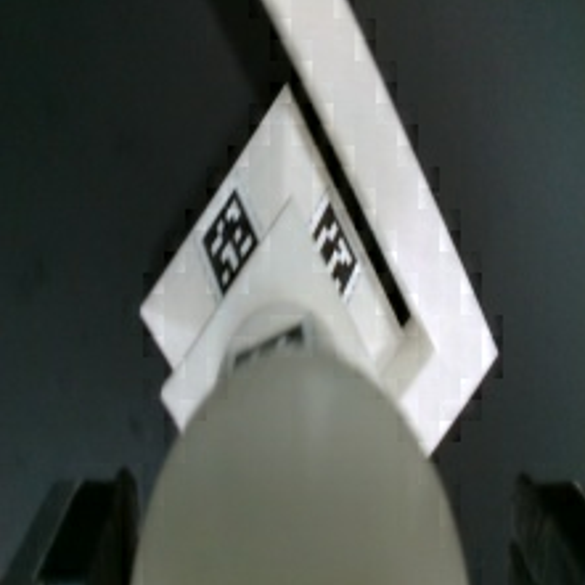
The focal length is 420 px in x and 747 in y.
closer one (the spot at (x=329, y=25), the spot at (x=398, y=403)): The spot at (x=329, y=25)
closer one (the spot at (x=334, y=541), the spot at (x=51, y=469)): The spot at (x=334, y=541)
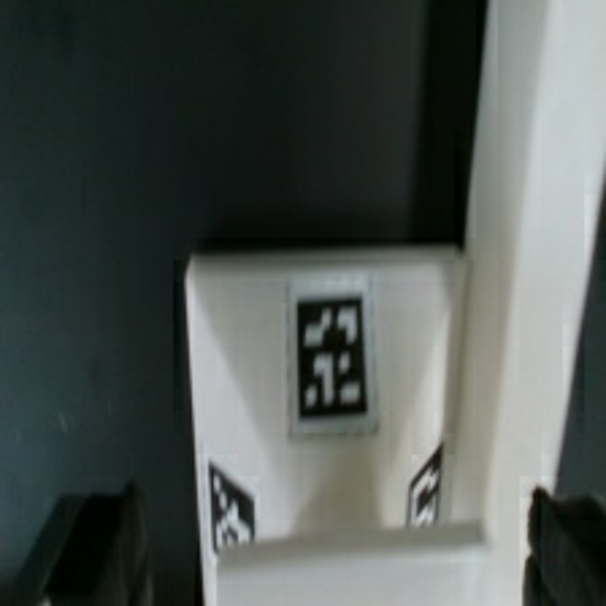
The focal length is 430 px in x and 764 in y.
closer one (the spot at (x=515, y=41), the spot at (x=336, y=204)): The spot at (x=515, y=41)
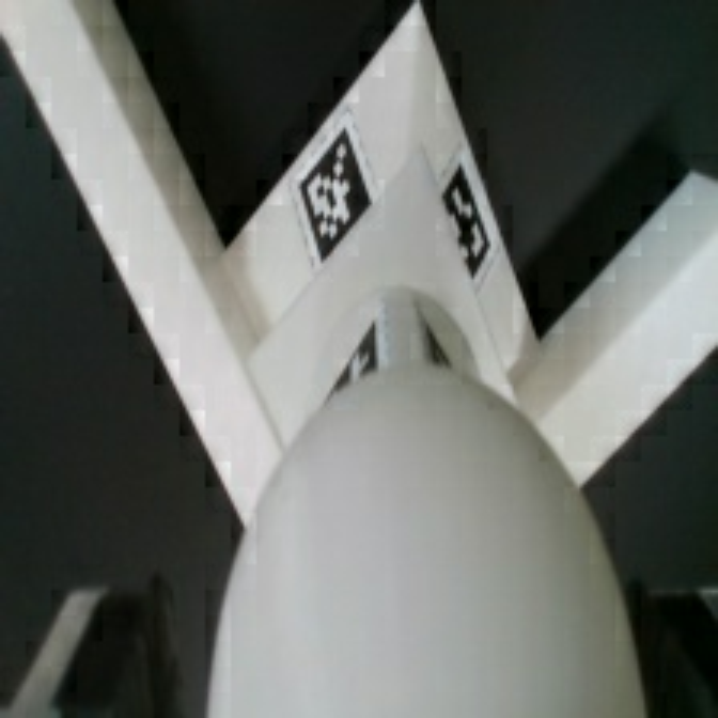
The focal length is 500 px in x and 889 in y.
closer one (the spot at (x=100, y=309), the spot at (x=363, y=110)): The spot at (x=363, y=110)
